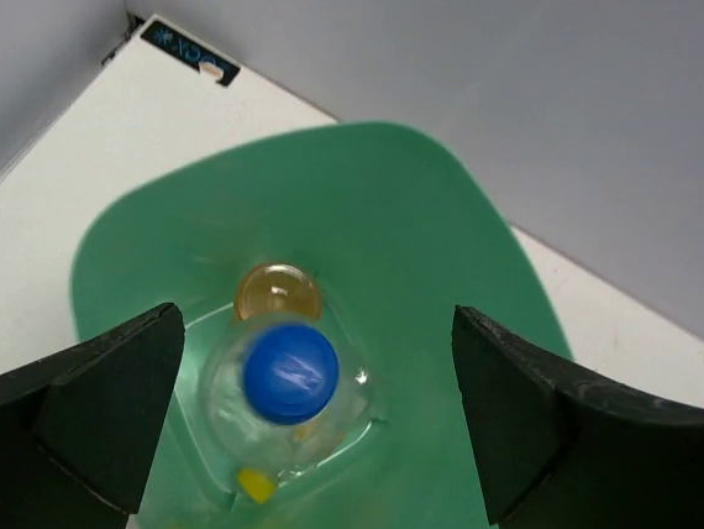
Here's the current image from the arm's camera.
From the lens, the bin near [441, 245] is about 30 centimeters away.
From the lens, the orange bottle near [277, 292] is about 34 centimeters away.
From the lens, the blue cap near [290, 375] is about 28 centimeters away.
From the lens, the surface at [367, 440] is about 44 centimeters away.
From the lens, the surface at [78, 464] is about 9 centimeters away.
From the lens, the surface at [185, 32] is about 54 centimeters away.
